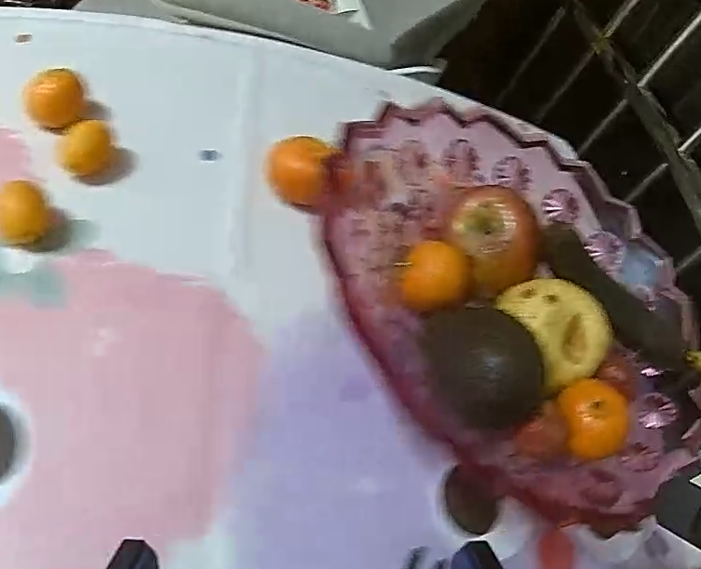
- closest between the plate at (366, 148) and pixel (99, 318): pixel (99, 318)
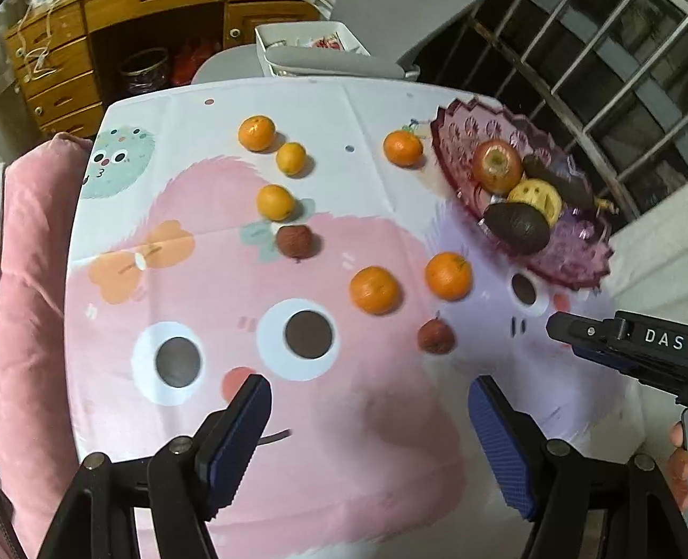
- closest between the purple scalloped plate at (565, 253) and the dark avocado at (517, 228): the dark avocado
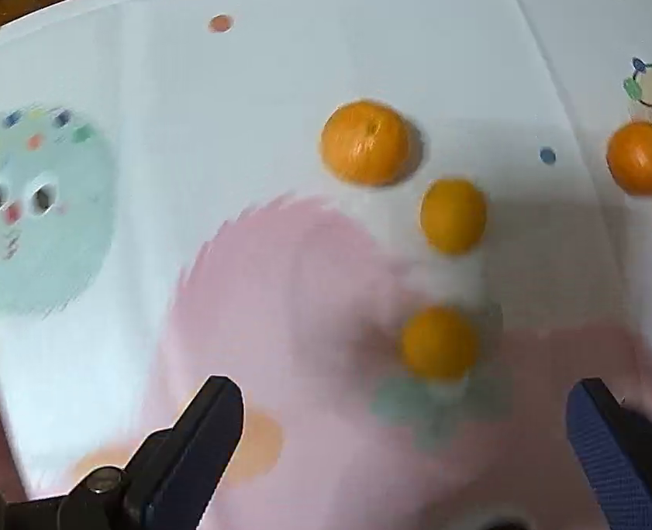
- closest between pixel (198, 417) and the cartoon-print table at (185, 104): pixel (198, 417)
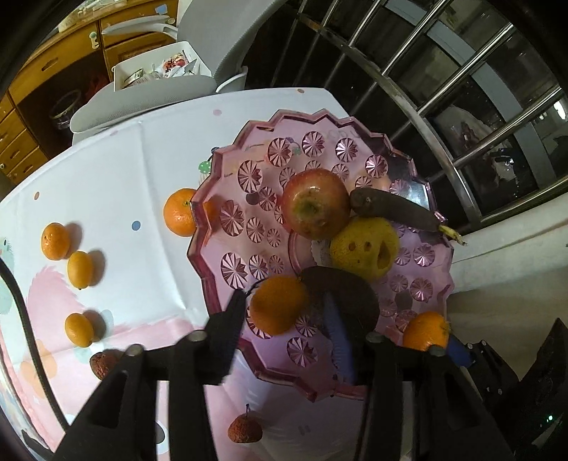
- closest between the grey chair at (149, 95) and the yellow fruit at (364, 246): the yellow fruit
